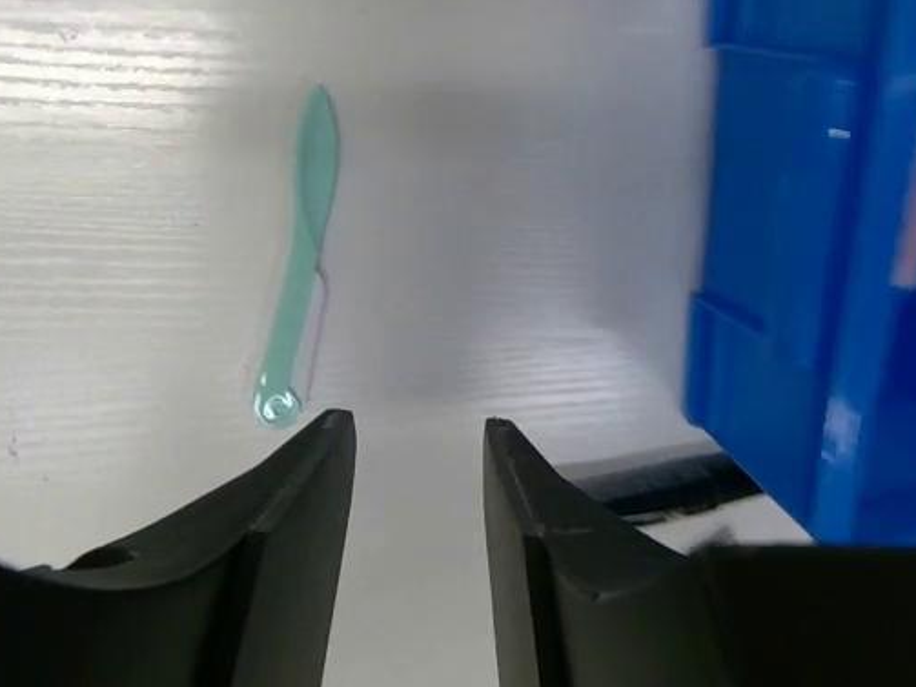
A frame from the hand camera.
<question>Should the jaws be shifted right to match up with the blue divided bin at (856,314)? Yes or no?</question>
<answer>Yes</answer>
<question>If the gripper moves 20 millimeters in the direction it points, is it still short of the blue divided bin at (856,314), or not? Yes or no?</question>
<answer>Yes</answer>
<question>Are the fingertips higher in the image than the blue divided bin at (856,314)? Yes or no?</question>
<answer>No</answer>
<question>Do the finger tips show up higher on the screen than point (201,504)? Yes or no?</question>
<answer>Yes</answer>
